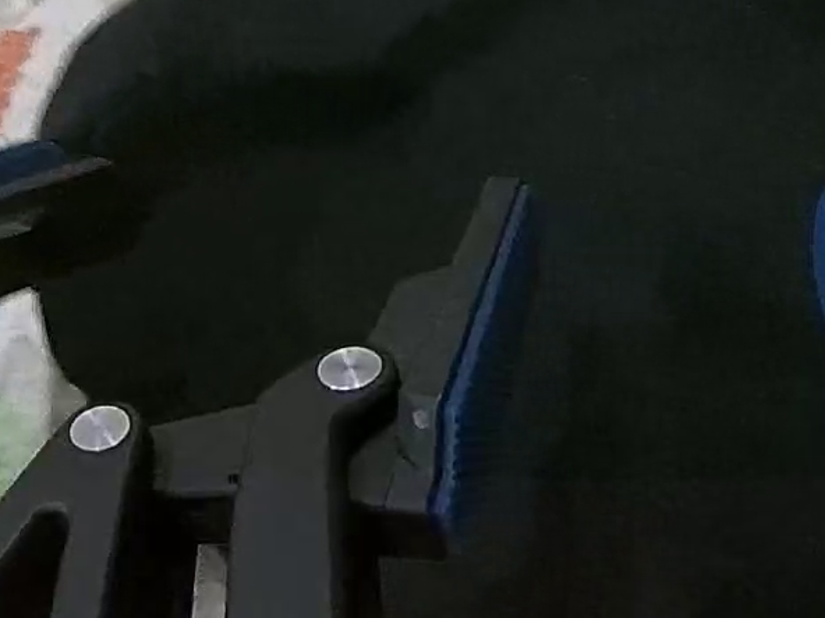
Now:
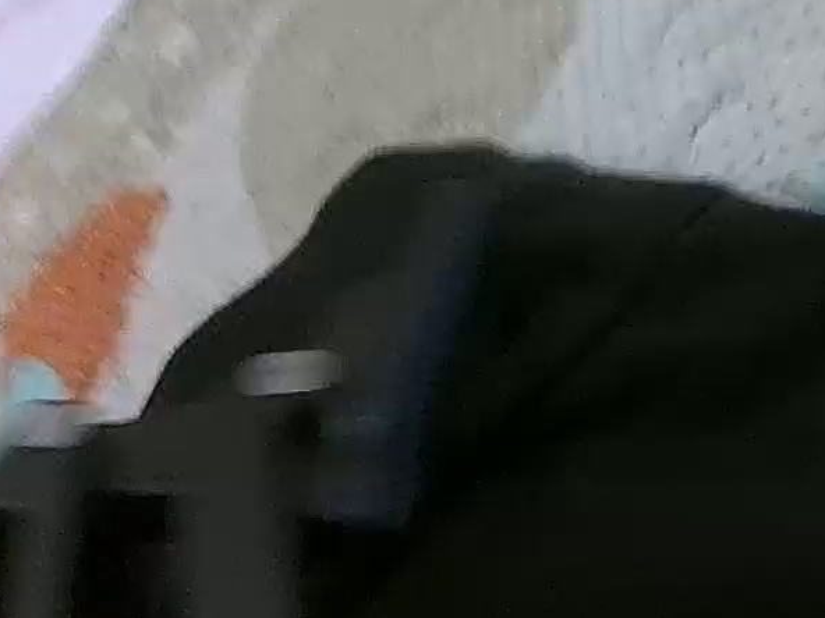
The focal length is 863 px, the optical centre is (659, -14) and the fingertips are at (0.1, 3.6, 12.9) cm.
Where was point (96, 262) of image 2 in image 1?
out of view
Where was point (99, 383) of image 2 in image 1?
out of view
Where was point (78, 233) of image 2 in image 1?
out of view
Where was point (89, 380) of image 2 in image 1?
out of view
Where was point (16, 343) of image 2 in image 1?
out of view
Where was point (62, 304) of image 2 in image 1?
out of view
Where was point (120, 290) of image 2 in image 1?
[6, 86]
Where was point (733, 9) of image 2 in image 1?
out of view
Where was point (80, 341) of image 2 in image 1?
out of view
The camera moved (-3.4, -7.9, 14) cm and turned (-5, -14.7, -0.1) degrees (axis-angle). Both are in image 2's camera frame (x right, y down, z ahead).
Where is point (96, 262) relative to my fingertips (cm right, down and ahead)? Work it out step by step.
In image 1: out of view, so can't triangulate
Depth ≈ 22.6 cm
Right of the camera ≈ -18.3 cm
Down from the camera ≈ 9.0 cm
Offset = (right, down, depth) − fingertips = (-18.3, 9.0, 22.6) − (0.1, 3.6, 12.9) = (-18.4, 5.4, 9.7) cm
Is that point where the fingertips would close? no
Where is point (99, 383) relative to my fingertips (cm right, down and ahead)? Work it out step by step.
In image 1: out of view, so can't triangulate
Depth ≈ 19.4 cm
Right of the camera ≈ -16.4 cm
Down from the camera ≈ 11.7 cm
Offset = (right, down, depth) − fingertips = (-16.4, 11.7, 19.4) − (0.1, 3.6, 12.9) = (-16.5, 8.1, 6.5) cm
Is that point where the fingertips would close? no
